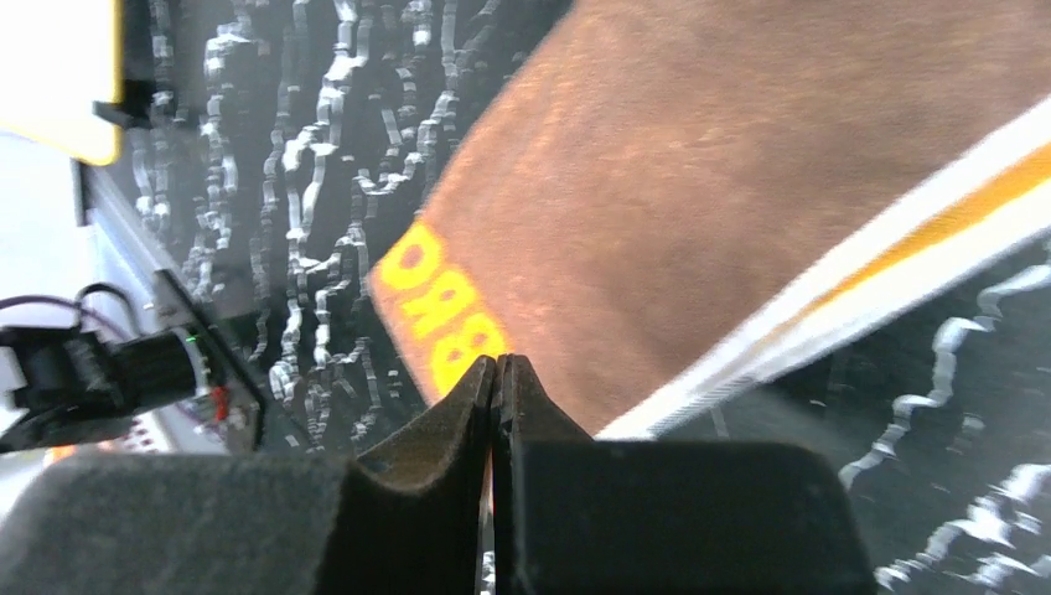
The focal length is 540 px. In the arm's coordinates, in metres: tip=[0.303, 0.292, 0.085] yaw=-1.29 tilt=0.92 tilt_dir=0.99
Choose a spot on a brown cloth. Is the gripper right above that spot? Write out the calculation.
Brown cloth: at (705, 130)
Going straight down, the gripper lands at: (600, 324)
Offset right in the picture ≈ 0.030 m
Offset up in the picture ≈ 0.065 m
Picture right, in the arm's axes = (cos(yaw), sin(yaw)) = (cos(-1.29), sin(-1.29)) = (0.277, -0.961)
Picture up, in the arm's axes = (-sin(yaw), cos(yaw)) = (0.961, 0.277)
Move = offset right * picture right + offset up * picture up = 0.030 * (0.277, -0.961) + 0.065 * (0.961, 0.277) = (0.071, -0.011) m
New position = tip + move = (0.303, 0.292) + (0.071, -0.011) = (0.374, 0.281) m
Length of the move = sqrt(0.071^2 + (-0.011)^2) = 0.072 m
Lined up (within 0.02 m)? 0.072 >= 0.02, so no
